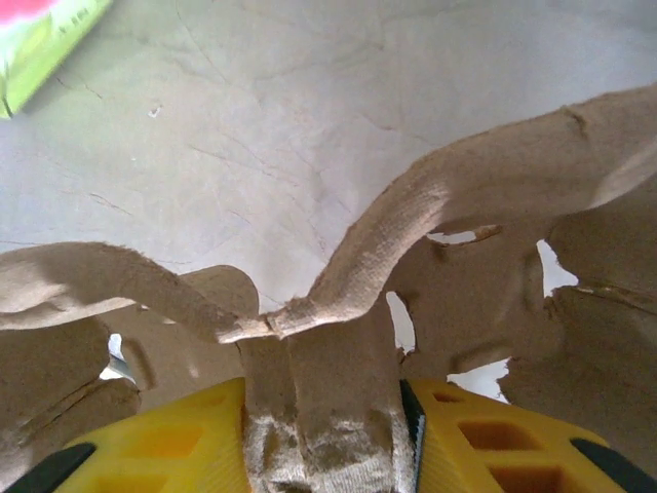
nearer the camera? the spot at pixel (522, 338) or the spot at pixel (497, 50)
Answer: The spot at pixel (522, 338)
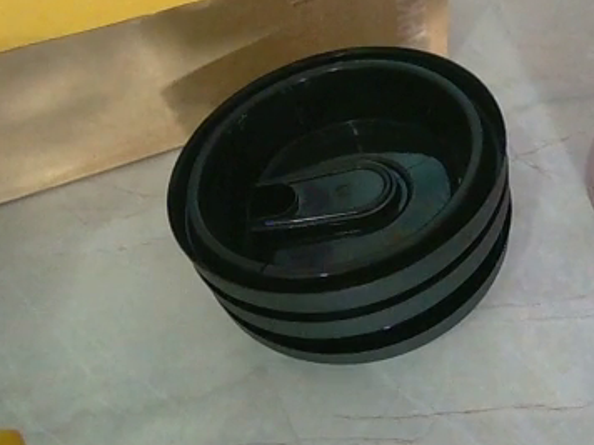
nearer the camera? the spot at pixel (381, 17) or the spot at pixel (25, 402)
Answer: The spot at pixel (25, 402)
